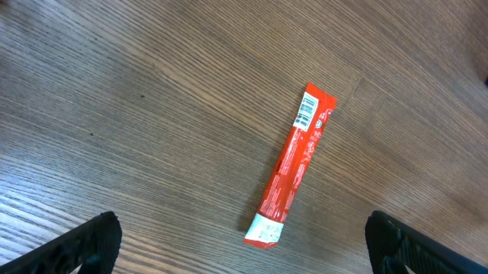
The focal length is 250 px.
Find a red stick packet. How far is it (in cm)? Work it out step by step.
Position in the image: (317, 105)
Opposite edges: (259, 247), (322, 91)
Apparent size = √((322 - 259)² + (247 - 91)²) = 168 px
Actual size ≈ 15.3 cm
Distance from the camera = focal length × actual size / apparent size = 250 × 15.3 / 168 = 22.8 cm
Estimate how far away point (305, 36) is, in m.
0.217
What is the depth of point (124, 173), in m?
0.192
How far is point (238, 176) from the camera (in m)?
0.219
